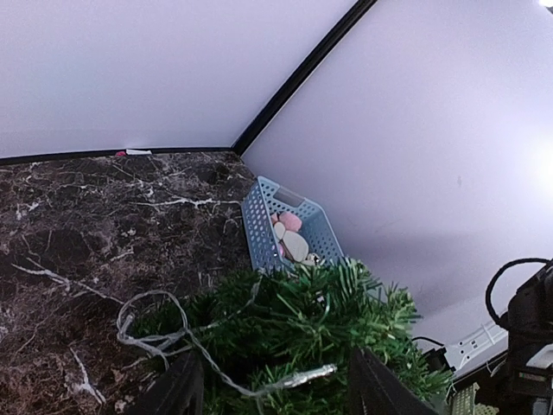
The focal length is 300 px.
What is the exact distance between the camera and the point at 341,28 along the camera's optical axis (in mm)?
686

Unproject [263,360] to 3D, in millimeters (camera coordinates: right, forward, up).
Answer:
(-3, 154, -86)

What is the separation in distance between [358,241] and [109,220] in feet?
2.060

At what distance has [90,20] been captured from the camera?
0.967 feet

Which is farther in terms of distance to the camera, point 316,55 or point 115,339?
point 316,55

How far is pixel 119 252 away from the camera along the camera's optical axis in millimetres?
384

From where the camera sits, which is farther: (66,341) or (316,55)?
(316,55)

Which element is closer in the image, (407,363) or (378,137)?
(407,363)

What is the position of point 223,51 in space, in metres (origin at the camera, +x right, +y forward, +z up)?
(-0.092, 0.533, 0.315)

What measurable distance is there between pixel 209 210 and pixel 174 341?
0.433 metres

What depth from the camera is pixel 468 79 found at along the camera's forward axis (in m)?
0.574

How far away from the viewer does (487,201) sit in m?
0.603

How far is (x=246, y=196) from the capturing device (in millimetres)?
655

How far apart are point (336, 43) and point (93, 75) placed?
2.058 ft

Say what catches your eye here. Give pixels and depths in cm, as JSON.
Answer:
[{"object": "foliage", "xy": [320, 334], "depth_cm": 13.2}]

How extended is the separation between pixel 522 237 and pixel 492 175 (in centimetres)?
18.3

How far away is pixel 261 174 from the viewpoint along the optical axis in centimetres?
90.4

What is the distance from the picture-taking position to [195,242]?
19.79 inches
